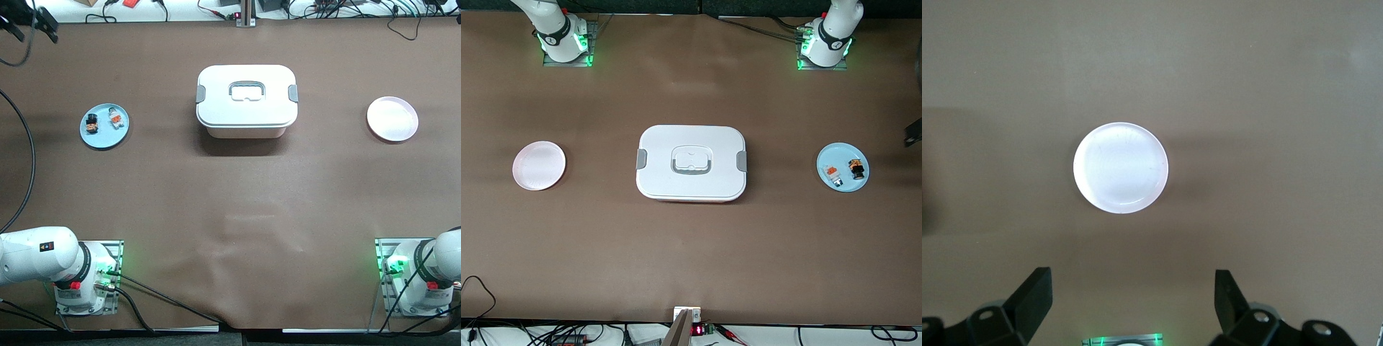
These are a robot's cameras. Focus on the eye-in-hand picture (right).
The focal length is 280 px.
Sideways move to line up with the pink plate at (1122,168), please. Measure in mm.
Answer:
Left 51 millimetres.
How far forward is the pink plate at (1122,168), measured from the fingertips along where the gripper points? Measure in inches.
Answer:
16.0 inches.
